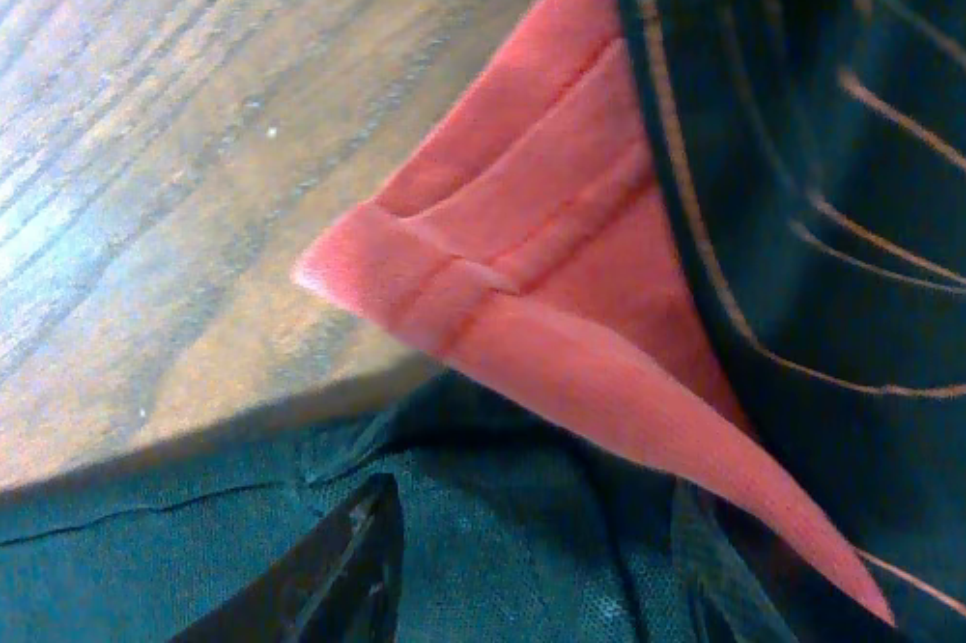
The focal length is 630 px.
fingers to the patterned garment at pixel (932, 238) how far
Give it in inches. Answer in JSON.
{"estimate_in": 2.7}
